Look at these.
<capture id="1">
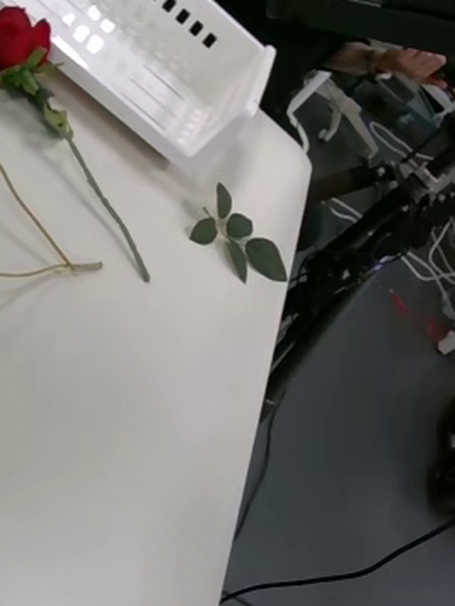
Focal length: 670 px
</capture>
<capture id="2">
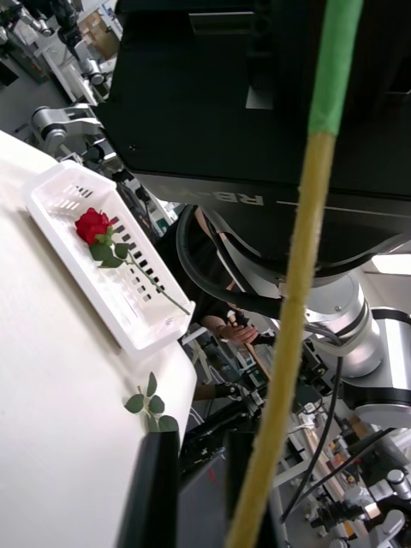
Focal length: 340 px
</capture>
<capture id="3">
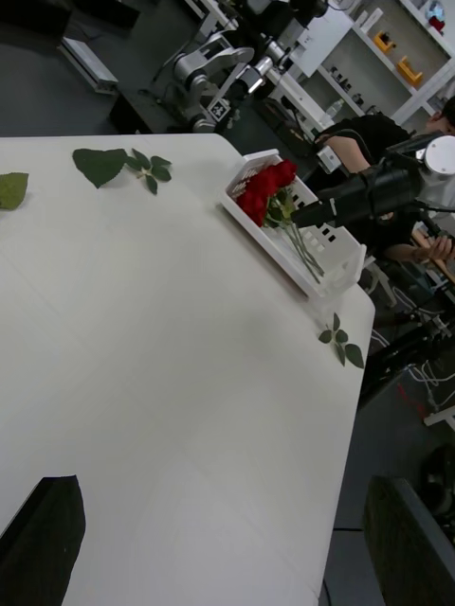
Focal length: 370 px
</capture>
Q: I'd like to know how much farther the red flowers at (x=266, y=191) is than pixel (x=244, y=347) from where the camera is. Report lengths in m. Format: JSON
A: {"estimate_m": 0.253}
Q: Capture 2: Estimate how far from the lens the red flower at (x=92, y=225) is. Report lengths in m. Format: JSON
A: {"estimate_m": 0.701}
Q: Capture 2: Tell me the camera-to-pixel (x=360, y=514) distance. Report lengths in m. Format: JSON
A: {"estimate_m": 1.689}
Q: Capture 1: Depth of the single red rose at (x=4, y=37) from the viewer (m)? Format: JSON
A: {"estimate_m": 0.610}
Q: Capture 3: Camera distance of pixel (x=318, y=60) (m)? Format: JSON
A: {"estimate_m": 2.685}
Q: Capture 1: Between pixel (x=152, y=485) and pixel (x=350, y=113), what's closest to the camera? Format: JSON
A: {"estimate": "pixel (x=152, y=485)"}
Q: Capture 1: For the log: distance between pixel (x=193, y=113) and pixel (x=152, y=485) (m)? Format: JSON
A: {"estimate_m": 0.552}
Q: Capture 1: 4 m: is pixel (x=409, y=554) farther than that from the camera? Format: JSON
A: {"estimate": false}
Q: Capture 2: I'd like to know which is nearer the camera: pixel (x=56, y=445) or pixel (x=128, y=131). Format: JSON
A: {"estimate": "pixel (x=128, y=131)"}
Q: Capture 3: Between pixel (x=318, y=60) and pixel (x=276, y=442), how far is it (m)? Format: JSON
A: {"estimate_m": 2.984}
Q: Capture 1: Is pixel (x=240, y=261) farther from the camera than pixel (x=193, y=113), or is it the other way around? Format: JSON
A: {"estimate": "pixel (x=193, y=113)"}
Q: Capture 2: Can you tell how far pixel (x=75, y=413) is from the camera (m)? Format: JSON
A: {"estimate_m": 0.409}
